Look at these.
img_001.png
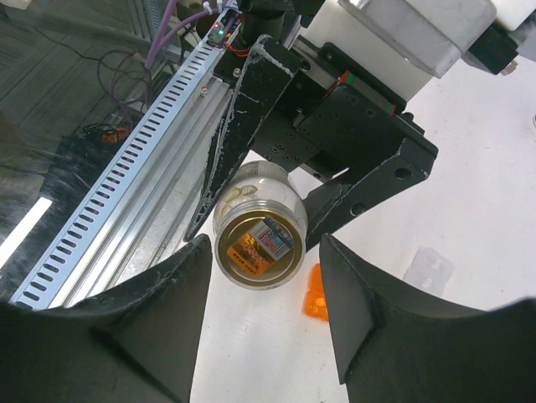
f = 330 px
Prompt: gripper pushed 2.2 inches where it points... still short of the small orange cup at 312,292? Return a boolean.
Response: True

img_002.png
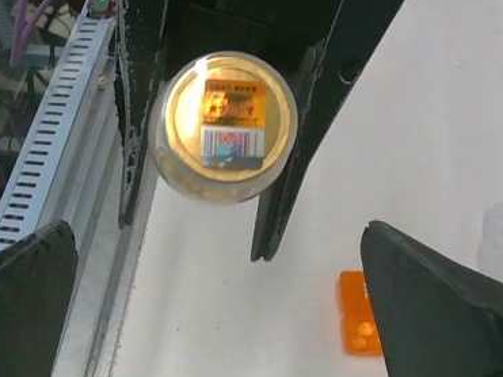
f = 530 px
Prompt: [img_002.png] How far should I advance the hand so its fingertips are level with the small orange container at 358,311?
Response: 3.1 inches in the pointing direction.

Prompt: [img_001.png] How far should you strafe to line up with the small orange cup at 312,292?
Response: 1.9 inches right to line up with the small orange cup at 312,292.

